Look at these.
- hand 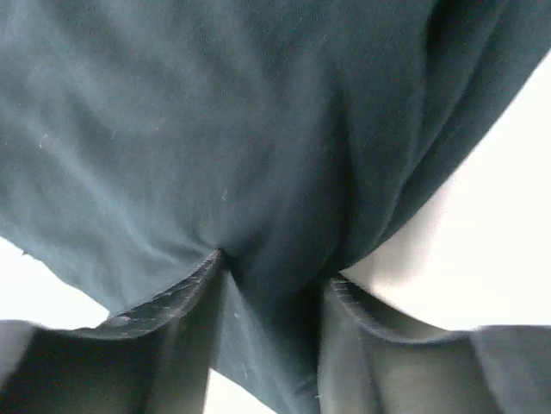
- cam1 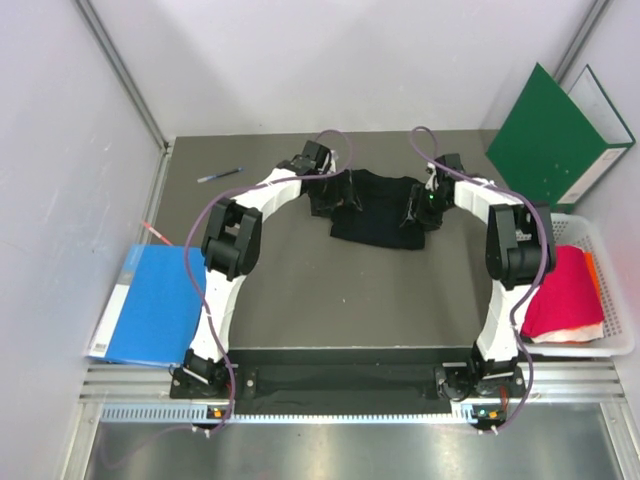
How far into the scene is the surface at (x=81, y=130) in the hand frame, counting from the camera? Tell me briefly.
5.3 inches.
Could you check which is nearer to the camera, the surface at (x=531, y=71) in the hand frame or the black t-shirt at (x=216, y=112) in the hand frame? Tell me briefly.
The surface at (x=531, y=71) in the hand frame is nearer.
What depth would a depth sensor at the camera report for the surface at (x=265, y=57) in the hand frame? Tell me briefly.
Somewhere near 3.8 inches.
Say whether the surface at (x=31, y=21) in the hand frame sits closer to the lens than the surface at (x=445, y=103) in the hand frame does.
no
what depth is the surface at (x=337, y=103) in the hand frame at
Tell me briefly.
Roughly 3.7 inches from the viewpoint.
